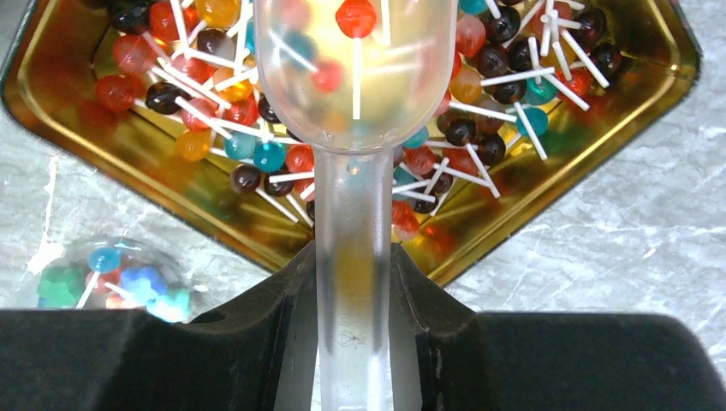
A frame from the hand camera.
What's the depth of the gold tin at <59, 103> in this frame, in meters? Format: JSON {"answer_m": 0.130}
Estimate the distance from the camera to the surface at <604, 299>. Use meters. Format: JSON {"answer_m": 0.264}
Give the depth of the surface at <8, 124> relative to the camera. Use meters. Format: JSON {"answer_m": 0.169}
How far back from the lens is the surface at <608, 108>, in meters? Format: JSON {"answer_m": 0.156}
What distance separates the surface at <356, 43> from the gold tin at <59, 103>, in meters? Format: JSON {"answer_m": 0.111}
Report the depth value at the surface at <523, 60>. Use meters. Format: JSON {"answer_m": 0.160}
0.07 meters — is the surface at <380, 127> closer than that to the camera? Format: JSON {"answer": false}
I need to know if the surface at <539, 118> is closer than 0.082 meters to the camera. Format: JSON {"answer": false}
